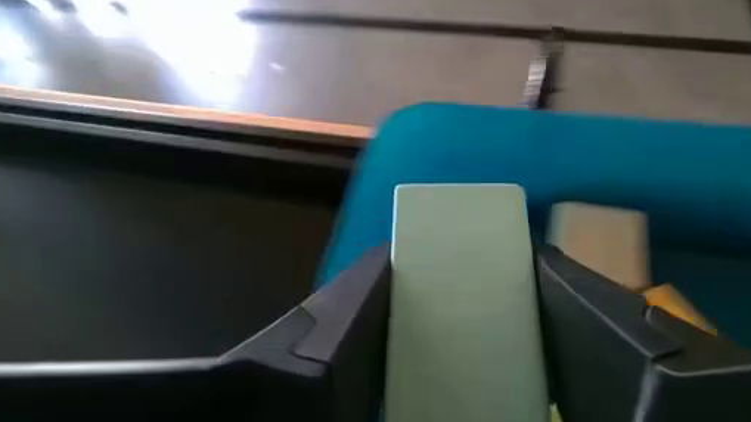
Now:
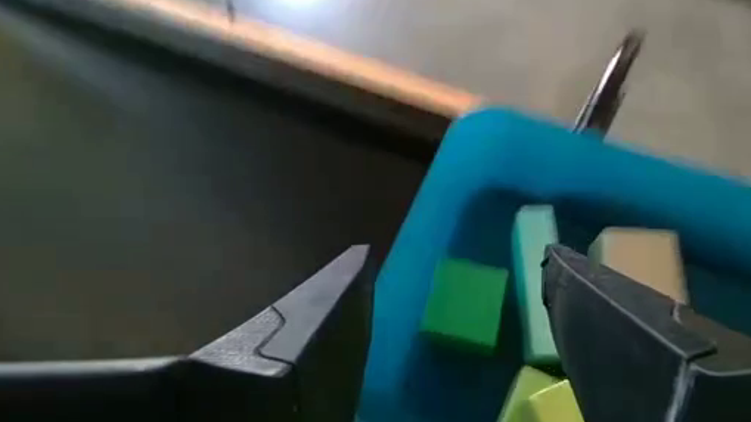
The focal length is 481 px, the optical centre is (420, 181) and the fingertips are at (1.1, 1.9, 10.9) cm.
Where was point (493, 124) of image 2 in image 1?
[425, 118]
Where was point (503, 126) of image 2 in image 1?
[438, 119]
